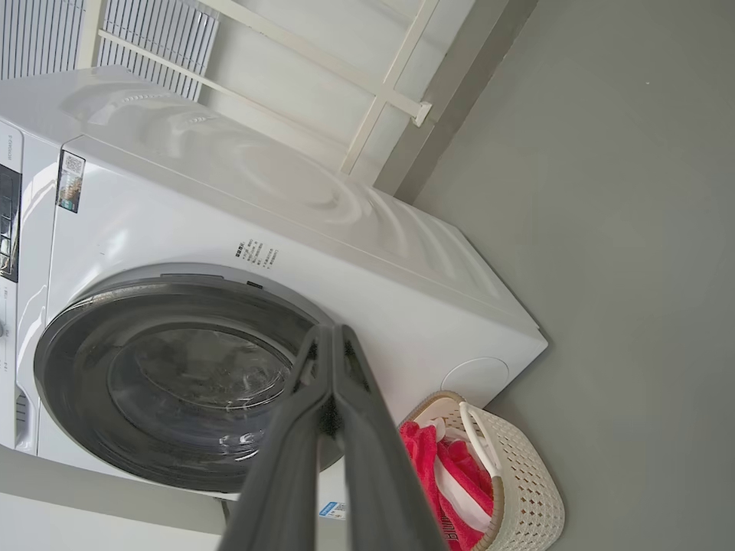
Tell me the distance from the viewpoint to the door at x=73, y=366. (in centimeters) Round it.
45 cm

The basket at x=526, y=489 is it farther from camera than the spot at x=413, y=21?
no

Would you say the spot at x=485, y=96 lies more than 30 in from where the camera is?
yes

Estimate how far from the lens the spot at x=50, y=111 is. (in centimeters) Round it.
39 cm

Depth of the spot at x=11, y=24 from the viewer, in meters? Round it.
1.03 m

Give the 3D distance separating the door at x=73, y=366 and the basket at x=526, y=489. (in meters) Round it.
0.60 m

